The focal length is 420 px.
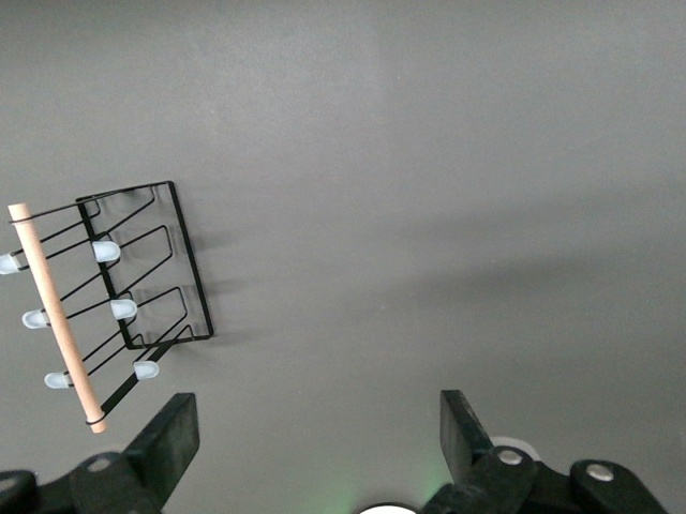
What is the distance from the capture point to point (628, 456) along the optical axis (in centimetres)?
61.0

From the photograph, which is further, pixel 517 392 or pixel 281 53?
pixel 517 392

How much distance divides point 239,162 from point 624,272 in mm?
512

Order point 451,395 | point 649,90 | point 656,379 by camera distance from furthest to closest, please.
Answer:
1. point 656,379
2. point 649,90
3. point 451,395

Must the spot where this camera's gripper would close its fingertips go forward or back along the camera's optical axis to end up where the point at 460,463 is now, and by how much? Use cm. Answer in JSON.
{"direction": "back", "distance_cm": 4.1}

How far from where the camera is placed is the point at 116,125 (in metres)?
0.518

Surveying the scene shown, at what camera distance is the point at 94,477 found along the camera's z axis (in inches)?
3.93

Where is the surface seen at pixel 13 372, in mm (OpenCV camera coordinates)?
(-517, 172, 640)

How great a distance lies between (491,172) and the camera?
0.506m

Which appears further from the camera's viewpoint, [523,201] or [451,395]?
[523,201]

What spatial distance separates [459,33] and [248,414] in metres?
0.589

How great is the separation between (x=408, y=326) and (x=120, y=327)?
1.362 ft

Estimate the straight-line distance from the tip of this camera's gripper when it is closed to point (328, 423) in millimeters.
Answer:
498

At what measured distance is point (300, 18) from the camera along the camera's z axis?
1.543 feet

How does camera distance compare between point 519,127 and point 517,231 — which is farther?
point 517,231

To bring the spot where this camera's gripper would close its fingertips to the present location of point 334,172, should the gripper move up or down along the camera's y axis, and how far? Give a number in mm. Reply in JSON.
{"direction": "up", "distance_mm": 173}

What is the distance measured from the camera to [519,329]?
56.3 cm

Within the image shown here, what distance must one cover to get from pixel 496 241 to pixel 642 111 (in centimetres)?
21.7

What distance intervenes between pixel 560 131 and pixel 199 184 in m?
0.447

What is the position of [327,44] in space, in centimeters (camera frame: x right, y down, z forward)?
(-2.2, -25.1, 47.6)

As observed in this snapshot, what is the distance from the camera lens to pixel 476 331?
56.8cm

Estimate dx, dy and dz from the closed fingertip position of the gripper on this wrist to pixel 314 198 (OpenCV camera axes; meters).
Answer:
(-0.030, -0.142, 0.365)

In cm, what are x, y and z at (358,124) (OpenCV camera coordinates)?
(1.5, -16.5, 49.9)

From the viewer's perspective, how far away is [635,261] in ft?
1.728

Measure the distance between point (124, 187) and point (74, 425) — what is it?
408mm

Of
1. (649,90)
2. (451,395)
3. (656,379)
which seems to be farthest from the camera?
(656,379)

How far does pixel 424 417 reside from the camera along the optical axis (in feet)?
2.011
